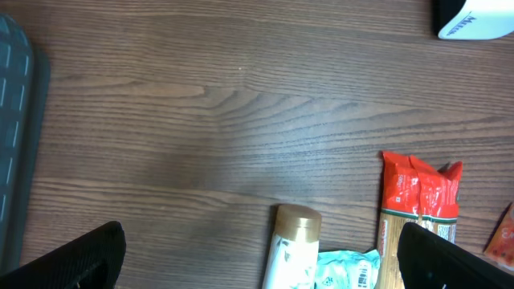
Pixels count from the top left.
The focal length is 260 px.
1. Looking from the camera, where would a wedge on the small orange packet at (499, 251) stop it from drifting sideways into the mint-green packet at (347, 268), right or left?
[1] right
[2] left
2
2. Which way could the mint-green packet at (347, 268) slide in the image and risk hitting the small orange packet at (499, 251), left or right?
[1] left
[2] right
2
